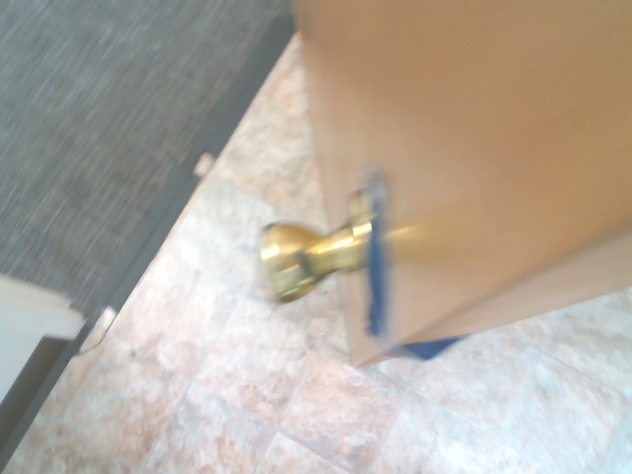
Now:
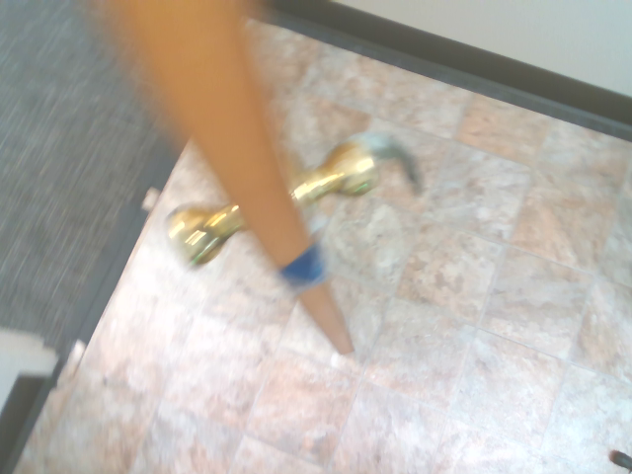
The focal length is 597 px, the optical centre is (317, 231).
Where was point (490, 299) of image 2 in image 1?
[559, 323]
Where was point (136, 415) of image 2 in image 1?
[163, 394]
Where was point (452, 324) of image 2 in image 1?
[514, 344]
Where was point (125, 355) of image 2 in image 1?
[159, 328]
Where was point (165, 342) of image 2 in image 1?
[203, 320]
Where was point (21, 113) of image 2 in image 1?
[71, 50]
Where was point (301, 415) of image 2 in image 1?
[341, 419]
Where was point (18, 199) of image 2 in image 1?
[58, 144]
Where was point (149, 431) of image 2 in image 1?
[175, 413]
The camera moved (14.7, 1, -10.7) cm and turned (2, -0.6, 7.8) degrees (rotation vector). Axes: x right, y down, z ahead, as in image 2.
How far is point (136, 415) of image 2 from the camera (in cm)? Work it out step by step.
In image 1: (163, 394)
Lens distortion: small
With the camera's turn undone = (163, 394) rotated by (-2, 0.6, -7.8) degrees = (193, 435)
Shift in x = 193 - 136 = 57 px
Pixels from centre = 193 - 317 = -124 px
Depth = (focal length × move right - pixels from centre × move ahead) / shift = (597 × 14.7 - (-124) × (-10.7)) / 57 = (8775.9 - 1326.8) / 57 = 7449.1 / 57 = 130.7 cm
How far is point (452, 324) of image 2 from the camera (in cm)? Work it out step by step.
In image 1: (514, 344)
Lens distortion: small
With the camera's turn undone = (514, 344) rotated by (-2, 0.6, -7.8) degrees = (537, 338)
Shift in x = 537 - 452 = 85 px
Pixels from centre = 537 - 317 = 220 px
Depth = (focal length × move right - pixels from centre × move ahead) / shift = (597 × 14.7 - 220 × (-10.7)) / 85 = (8775.9 - (-2354)) / 85 = 11129.9 / 85 = 130.9 cm
